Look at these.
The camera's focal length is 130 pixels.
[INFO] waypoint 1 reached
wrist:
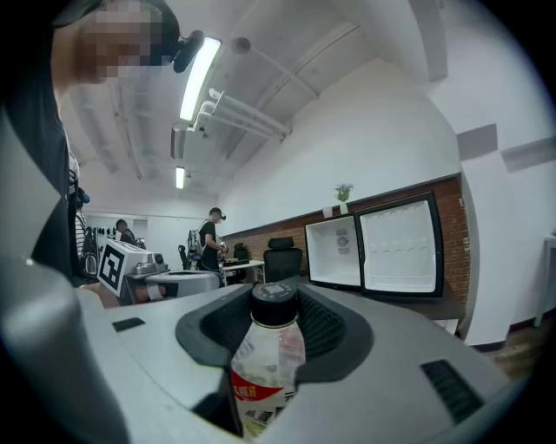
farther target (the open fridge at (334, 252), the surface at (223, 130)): The surface at (223, 130)
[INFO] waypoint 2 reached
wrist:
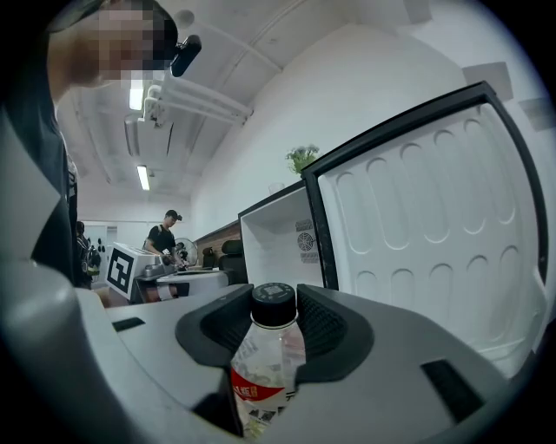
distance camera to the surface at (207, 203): 2.7 metres
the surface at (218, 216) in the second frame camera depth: 2.2 metres
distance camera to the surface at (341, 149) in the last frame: 0.2 metres
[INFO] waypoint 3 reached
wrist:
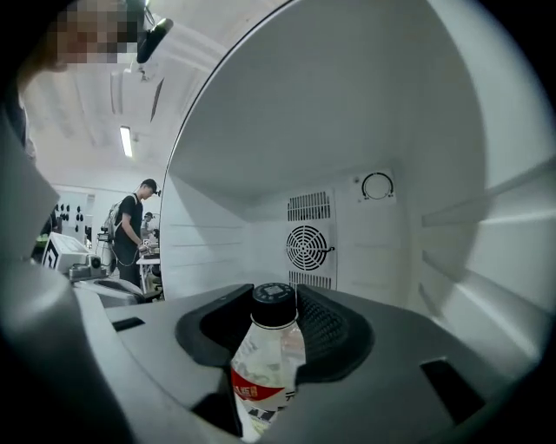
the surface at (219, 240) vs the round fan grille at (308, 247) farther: The surface at (219, 240)
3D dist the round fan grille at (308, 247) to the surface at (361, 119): 0.2 metres
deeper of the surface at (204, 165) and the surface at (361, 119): The surface at (204, 165)
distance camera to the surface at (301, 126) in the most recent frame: 0.1 metres
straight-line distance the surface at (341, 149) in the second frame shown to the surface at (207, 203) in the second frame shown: 3.0 metres
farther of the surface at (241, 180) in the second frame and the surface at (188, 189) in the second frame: The surface at (188, 189) in the second frame
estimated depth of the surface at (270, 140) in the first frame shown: 2.4 metres
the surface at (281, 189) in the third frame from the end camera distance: 2.1 metres
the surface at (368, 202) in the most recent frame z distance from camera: 0.2 metres
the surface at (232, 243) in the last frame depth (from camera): 0.3 metres
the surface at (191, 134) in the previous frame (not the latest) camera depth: 2.0 metres
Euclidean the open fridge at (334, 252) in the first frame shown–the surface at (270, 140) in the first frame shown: 2.4 metres
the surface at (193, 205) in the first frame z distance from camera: 4.2 metres
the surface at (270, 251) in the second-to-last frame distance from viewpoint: 0.7 metres
